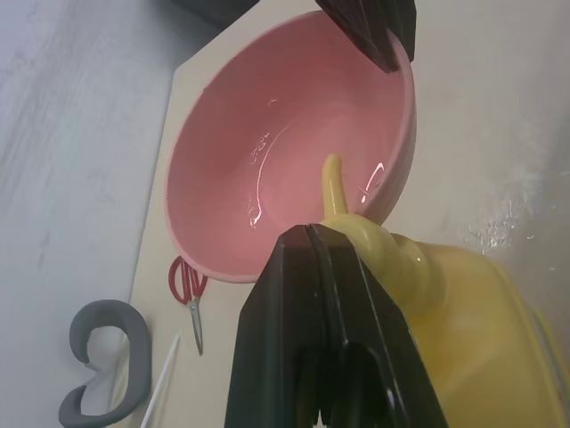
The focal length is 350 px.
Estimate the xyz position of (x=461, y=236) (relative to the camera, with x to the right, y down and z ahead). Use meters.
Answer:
(0.126, 0.015, 0.249)

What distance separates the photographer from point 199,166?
0.195 meters

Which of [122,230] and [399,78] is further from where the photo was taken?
[122,230]

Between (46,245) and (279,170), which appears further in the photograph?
(46,245)

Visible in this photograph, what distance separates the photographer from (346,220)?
0.329 feet

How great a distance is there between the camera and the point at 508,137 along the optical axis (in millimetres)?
251

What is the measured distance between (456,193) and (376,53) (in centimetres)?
17.0

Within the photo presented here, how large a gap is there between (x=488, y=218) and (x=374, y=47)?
6.71 inches

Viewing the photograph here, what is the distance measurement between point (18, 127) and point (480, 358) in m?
0.665

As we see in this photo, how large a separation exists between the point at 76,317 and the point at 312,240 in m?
0.527

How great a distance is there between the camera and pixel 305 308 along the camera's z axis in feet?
0.209

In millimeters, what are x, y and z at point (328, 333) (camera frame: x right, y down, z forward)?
(8, 21, 61)

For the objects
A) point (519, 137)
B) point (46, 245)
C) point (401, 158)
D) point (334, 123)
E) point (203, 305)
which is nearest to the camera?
point (401, 158)

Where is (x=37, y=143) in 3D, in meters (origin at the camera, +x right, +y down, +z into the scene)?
(-0.395, -0.116, 0.554)

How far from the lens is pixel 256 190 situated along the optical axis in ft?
0.643

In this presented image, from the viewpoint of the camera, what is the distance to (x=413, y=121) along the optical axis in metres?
0.119

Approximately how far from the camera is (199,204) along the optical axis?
18.9cm

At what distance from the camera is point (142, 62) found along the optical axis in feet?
2.372

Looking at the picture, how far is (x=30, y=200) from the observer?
53.2cm

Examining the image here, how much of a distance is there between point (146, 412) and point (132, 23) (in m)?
0.719

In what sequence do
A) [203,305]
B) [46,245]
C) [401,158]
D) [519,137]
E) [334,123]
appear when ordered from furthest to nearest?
[46,245]
[203,305]
[519,137]
[334,123]
[401,158]

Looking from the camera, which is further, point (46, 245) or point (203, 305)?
point (46, 245)

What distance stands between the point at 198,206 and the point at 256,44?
0.292 ft
